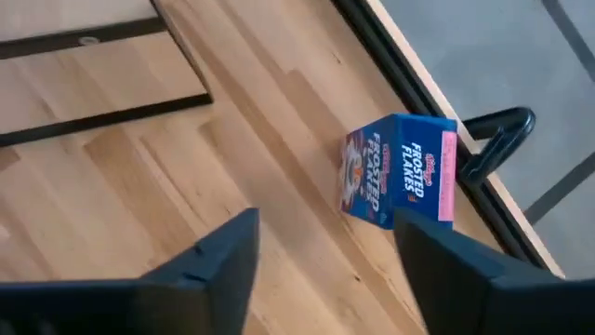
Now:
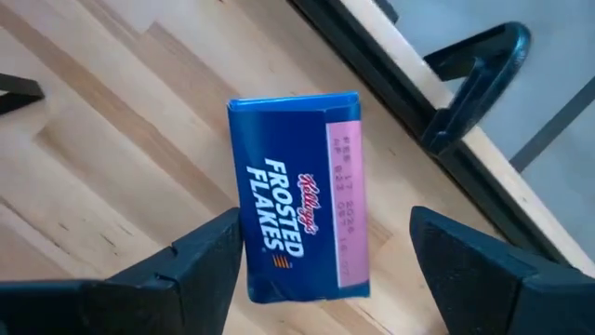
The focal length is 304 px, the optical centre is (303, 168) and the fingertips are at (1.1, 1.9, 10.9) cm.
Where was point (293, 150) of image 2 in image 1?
[424, 141]
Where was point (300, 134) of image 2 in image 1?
[429, 134]
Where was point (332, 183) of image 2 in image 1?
[441, 162]
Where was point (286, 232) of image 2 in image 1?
[416, 182]
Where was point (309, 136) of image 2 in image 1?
[433, 136]
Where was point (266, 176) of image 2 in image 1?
[411, 151]
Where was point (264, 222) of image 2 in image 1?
[406, 175]
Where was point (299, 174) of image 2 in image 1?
[427, 153]
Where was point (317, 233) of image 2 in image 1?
[431, 185]
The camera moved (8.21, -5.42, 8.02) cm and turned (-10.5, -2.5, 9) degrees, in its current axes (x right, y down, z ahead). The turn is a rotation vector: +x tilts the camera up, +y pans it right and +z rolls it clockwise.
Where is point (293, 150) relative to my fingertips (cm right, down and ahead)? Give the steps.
Same point in image 1: (424, 141)
Lens distortion: small
Without the rotation = (424, 141) rotated by (10.5, 2.5, -9) degrees = (434, 61)
Shift in x = 434 - 293 = 141 px
Pixels from centre = 434 - 303 = 131 px
Depth = (focal length * move right - pixels from centre * move ahead) / shift = (304 * 8.21 - 131 * 8.02) / 141 = (2495.84 - 1050.62) / 141 = 1445.22 / 141 = 10.2 cm
Right of the camera = (x - centre x) * depth / focal length = (293 - 303) * 10.2 / 304 = -0.3 cm
Down from the camera = (y - centre y) * depth / focal length = (150 - 168) * 10.2 / 304 = -0.6 cm
Offset = (right, down, depth) - fingertips = (-0.3, -0.6, 10.2) - (1.1, 1.9, 10.9) = (-1.4, -2.5, -0.7) cm
Is that point where the fingertips would close? no
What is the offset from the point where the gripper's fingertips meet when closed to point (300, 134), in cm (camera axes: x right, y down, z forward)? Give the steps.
Same point in image 1: (429, 134)
Lens distortion: small
Without the rotation = (429, 134) rotated by (10.5, 2.5, -9) degrees = (439, 53)
Shift in x = 439 - 300 = 139 px
Pixels from centre = 439 - 303 = 136 px
Depth = (focal length * move right - pixels from centre * move ahead) / shift = (304 * 8.21 - 136 * 8.02) / 139 = (2495.84 - 1090.72) / 139 = 1405.12 / 139 = 10.1 cm
Right of the camera = (x - centre x) * depth / focal length = (300 - 303) * 10.1 / 304 = -0.1 cm
Down from the camera = (y - centre y) * depth / focal length = (134 - 168) * 10.1 / 304 = -1.1 cm
Offset = (right, down, depth) - fingertips = (-0.1, -1.1, 10.1) - (1.1, 1.9, 10.9) = (-1.2, -3.0, -0.8) cm
Is that point where the fingertips would close? no
